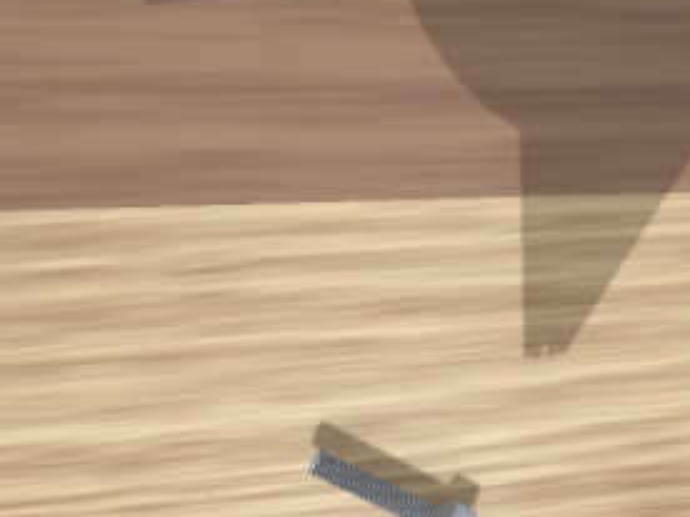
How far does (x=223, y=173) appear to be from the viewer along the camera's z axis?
17.8 centimetres

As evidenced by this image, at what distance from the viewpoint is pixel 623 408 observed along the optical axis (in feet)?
0.568

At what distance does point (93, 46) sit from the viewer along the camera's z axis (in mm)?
177

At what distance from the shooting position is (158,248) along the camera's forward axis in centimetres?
18.5

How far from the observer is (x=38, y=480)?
8.07 inches

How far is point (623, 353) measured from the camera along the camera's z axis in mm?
170

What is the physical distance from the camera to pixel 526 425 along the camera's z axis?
17.9 centimetres
